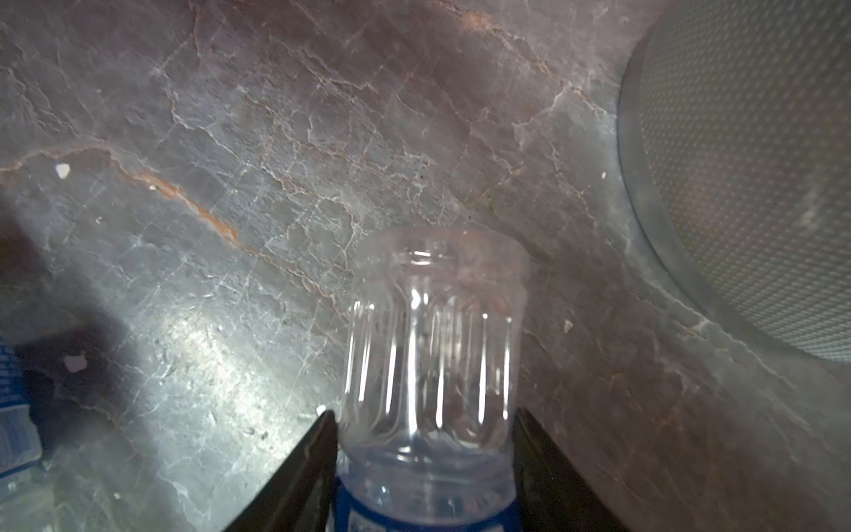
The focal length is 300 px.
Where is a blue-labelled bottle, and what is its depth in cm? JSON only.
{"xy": [430, 331], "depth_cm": 13.5}
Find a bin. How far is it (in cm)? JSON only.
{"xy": [746, 175], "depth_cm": 11.3}
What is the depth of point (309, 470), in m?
0.073
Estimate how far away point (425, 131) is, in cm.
15.6
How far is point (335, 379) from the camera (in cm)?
13.4
